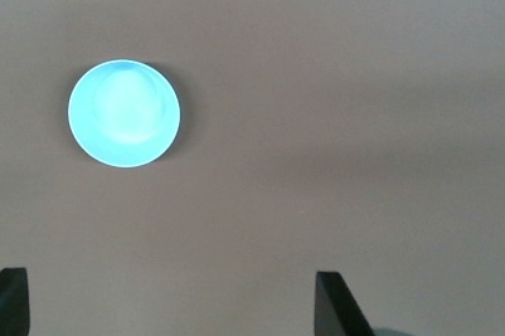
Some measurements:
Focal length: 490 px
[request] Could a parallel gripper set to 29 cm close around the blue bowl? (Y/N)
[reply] Y
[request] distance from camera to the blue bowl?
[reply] ~56.3 cm
